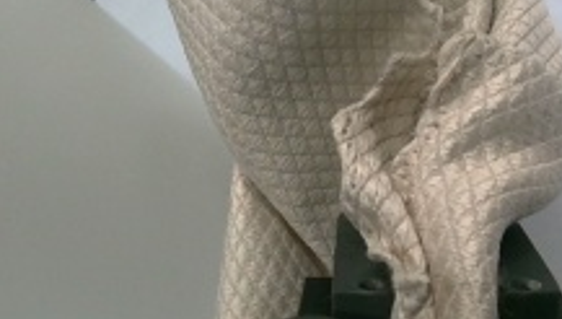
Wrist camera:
Prompt: Estimate the distance between the camera and pixel (558, 237).
1: 0.133 m
2: 0.086 m
3: 0.207 m
Response: 1

Prompt: Compute the depth of pixel (436, 84) in camera coordinates.
1: 0.086 m
2: 0.162 m
Response: 1

Prompt: What distance is pixel (402, 164) from the camera at?
1: 0.087 m
2: 0.158 m
Response: 1

Prompt: From where this photo was taken, how far away is pixel (343, 128)?
1: 0.163 m
2: 0.090 m
3: 0.296 m
4: 0.049 m
Response: 2

Prompt: What's the range from the camera to pixel (547, 136)?
1: 0.086 m
2: 0.054 m
Response: 1

Prompt: Report the depth value at pixel (438, 11).
1: 0.166 m
2: 0.051 m
3: 0.092 m
Response: 3

Prompt: Say the depth of pixel (286, 258).
1: 0.113 m
2: 0.078 m
Response: 1

Prompt: How far apart are pixel (438, 11) and pixel (286, 258) in real space, point to point?
1: 0.025 m
2: 0.119 m
3: 0.055 m
4: 0.259 m
Response: 3

